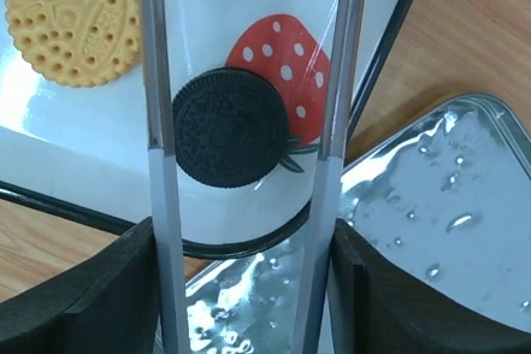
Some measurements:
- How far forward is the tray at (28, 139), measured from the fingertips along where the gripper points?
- 5.4 cm
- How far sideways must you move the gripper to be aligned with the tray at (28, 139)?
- 8.6 cm to the left
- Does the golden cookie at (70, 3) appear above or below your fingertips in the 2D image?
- above
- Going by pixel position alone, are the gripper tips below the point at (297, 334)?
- no
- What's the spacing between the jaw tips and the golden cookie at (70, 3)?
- 10.0 cm
